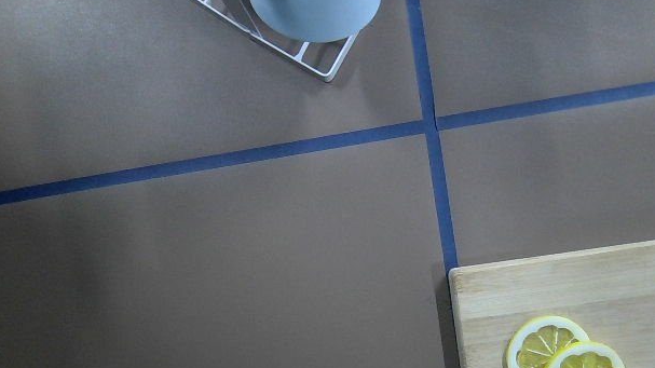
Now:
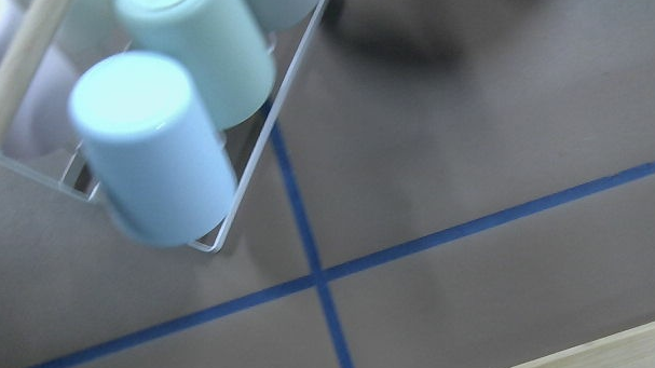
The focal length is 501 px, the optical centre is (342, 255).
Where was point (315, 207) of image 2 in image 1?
[439, 50]
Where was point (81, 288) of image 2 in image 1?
[184, 99]
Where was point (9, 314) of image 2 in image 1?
[108, 114]
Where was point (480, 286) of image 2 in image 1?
[598, 159]
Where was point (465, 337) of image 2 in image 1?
[572, 208]
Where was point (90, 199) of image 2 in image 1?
[204, 3]
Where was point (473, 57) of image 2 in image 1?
out of view
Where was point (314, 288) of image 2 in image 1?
[424, 135]
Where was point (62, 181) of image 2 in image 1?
out of view
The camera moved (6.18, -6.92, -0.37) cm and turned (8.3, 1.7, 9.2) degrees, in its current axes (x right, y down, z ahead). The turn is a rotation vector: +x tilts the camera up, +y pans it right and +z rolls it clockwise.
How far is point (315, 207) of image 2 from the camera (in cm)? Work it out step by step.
In image 1: (439, 50)
Lens distortion: small
Corrected for the turn = (439, 50) rotated by (-8.3, -1.7, -9.2) degrees = (393, 120)
Disparity in y = 120 - 207 = -87 px
Pixels from centre = 120 - 255 = -135 px
Depth = (focal length * move down - pixels from centre * move ahead) / disparity = (501 * (-6.92) - (-135) * (-0.37)) / (-87) = (-3466.92 - 49.95) / (-87) = -3516.87 / (-87) = 40.4 cm
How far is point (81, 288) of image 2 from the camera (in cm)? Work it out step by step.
In image 1: (184, 99)
Lens distortion: small
Corrected for the turn = (184, 99) rotated by (-8.3, -1.7, -9.2) degrees = (156, 202)
Disparity in y = 202 - 288 = -86 px
Pixels from centre = 202 - 255 = -53 px
Depth = (focal length * move down - pixels from centre * move ahead) / disparity = (501 * (-6.92) - (-53) * (-0.37)) / (-86) = (-3466.92 - 19.61) / (-86) = -3486.53 / (-86) = 40.5 cm
